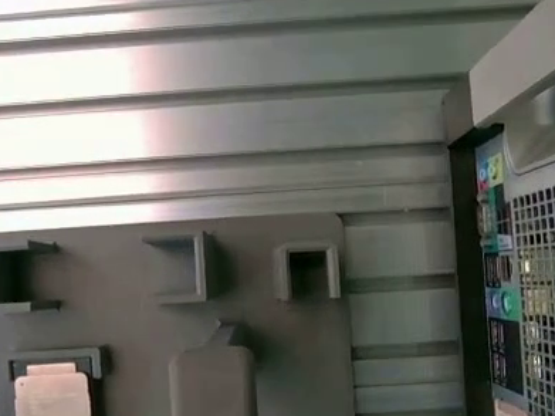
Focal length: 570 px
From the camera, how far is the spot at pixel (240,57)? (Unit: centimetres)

35.0 centimetres

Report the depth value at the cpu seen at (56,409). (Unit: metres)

0.301 metres

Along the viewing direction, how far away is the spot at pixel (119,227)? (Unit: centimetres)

33.0 centimetres

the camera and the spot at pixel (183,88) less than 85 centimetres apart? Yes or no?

yes

